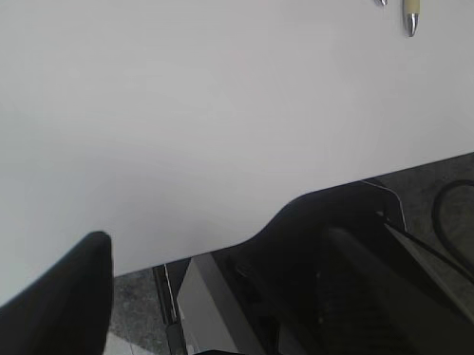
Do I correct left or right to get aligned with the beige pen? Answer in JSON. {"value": "right"}
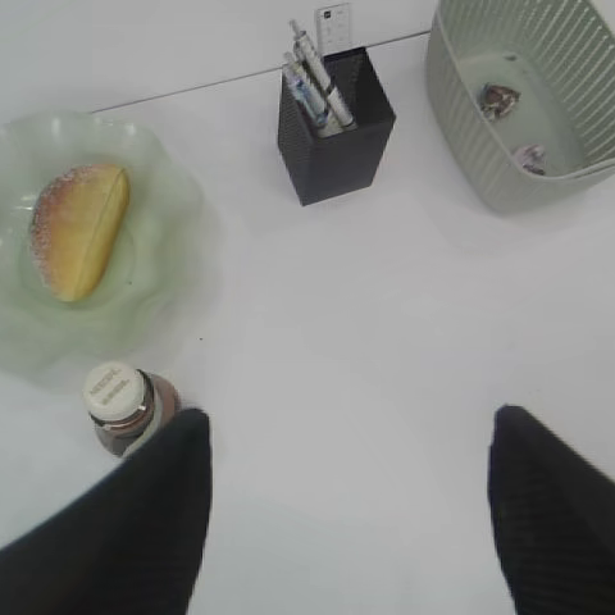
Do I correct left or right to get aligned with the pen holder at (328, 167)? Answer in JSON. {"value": "left"}
